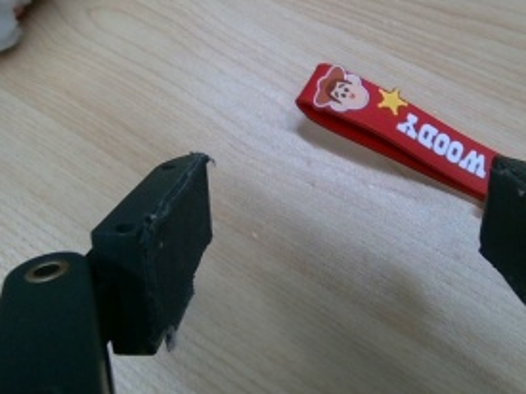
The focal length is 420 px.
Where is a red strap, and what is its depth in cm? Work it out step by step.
Pixel: (364, 111)
Endpoints: (387, 156), (410, 106)
Span in the image = √((410 - 387)² + (156 - 106)²) = 55 px
Physical span ≈ 1.9 cm
Depth = focal length × physical span / span in the image = 420 × 1.9 / 55 = 14.5 cm
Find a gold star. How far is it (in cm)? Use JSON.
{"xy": [391, 104], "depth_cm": 13.7}
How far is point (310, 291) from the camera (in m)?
0.12
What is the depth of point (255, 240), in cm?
13.1
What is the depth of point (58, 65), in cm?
15.9
